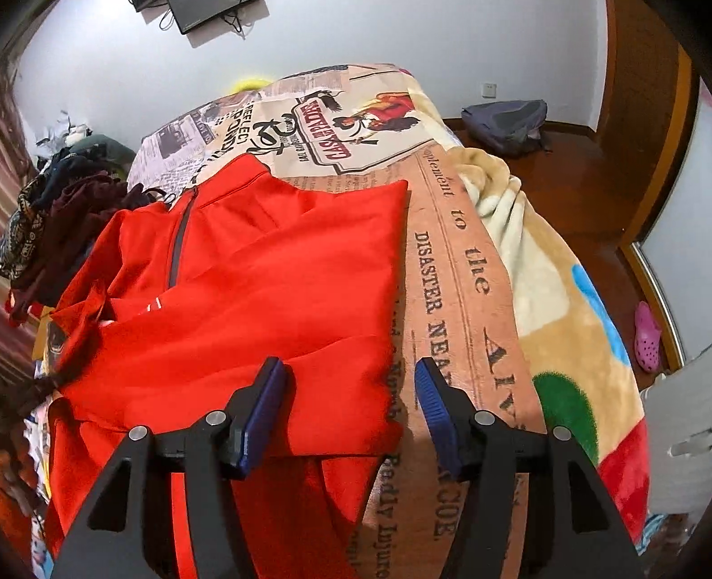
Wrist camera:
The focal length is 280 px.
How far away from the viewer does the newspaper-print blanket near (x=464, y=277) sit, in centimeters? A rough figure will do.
15 centimeters
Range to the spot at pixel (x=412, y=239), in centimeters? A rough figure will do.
18 centimeters
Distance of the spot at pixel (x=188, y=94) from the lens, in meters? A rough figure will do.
0.94 meters
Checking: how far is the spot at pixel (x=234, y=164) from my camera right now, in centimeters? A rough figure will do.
32 centimeters
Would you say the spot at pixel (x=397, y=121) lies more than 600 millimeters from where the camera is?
No
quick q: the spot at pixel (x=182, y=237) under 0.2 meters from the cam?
No
